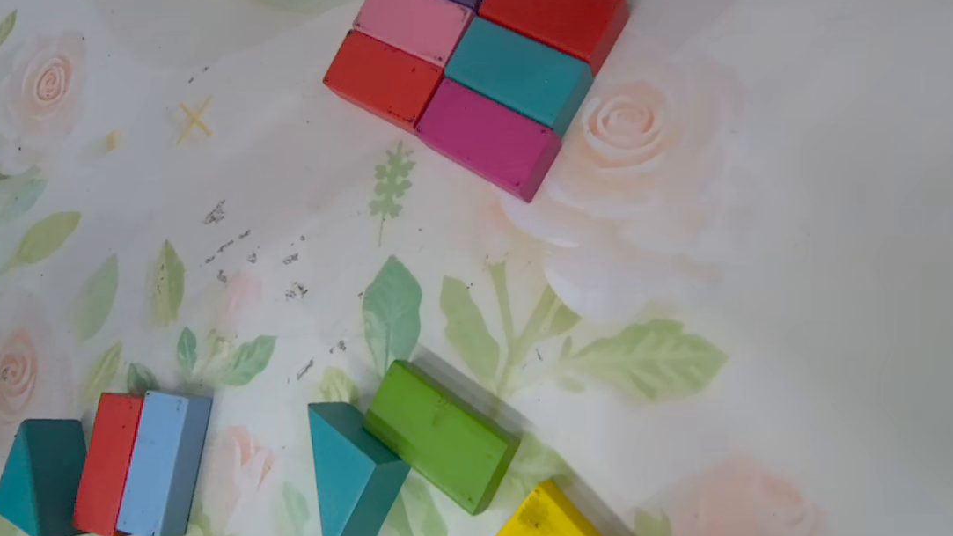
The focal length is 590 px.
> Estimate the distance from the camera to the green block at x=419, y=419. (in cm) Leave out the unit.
23.6
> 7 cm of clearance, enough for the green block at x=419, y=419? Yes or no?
Yes
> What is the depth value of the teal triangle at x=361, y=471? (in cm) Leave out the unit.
22.2
